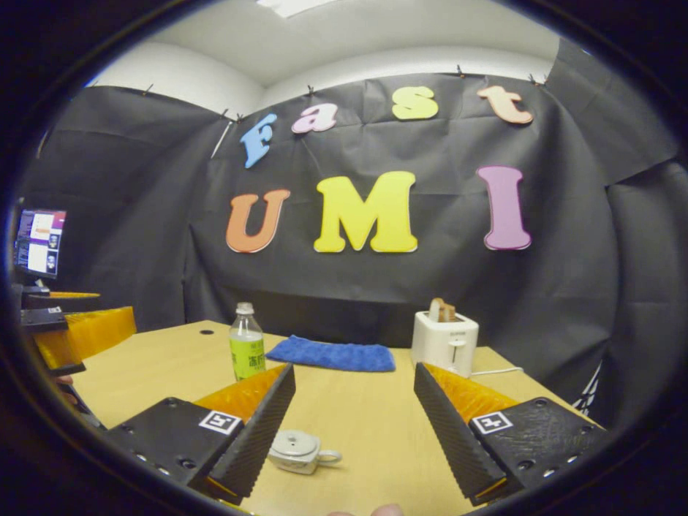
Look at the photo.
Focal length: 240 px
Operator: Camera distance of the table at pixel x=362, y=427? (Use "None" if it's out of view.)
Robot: 29.1 cm.
